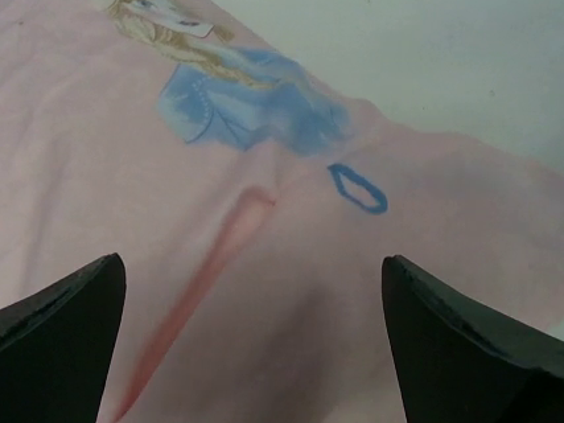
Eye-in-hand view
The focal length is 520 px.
Prompt: Distance of point [49, 309] from the lens (millimeters)? No need to be exact.
Response: From the lens, point [49, 309] is about 100 mm away.

Prompt: Distance of point [497, 323] from the lens (millimeters)? No need to be exact.
Response: From the lens, point [497, 323] is about 95 mm away.

Prompt: Distance of point [517, 382] from the lens (millimeters)? No need to be exact.
Response: From the lens, point [517, 382] is about 69 mm away.

